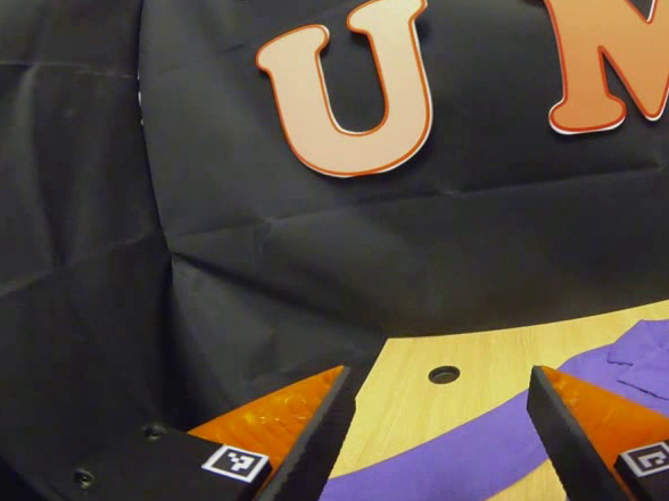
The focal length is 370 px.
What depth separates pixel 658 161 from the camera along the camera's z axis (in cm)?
40.9

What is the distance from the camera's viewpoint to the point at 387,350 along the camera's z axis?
814 mm

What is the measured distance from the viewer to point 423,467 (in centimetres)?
42.7

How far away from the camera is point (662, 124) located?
367 millimetres

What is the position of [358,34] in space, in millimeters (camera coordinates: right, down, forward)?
(17, -417, 525)

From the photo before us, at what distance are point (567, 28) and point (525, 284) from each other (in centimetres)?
54.8

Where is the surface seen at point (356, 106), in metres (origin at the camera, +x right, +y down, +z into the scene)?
(0.028, -0.285, 0.593)

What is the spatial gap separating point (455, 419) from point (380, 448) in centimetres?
13.4

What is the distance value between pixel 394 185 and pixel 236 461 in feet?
1.982

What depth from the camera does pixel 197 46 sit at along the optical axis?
2.180 ft

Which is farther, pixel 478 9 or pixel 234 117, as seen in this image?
pixel 234 117

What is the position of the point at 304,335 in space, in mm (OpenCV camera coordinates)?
(-84, 243, 900)

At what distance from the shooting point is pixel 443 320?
0.768 m

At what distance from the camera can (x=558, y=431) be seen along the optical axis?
0.314 ft

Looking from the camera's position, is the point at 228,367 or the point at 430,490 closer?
the point at 430,490

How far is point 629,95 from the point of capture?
0.374m

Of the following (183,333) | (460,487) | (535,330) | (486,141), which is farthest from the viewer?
(183,333)

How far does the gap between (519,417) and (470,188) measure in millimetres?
445

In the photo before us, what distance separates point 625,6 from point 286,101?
63.9cm

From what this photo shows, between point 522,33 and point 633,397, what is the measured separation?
67.7cm

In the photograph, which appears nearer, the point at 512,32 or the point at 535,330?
the point at 512,32

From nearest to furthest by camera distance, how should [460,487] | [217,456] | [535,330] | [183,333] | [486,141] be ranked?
[217,456]
[460,487]
[486,141]
[535,330]
[183,333]

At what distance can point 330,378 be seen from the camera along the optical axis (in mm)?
150
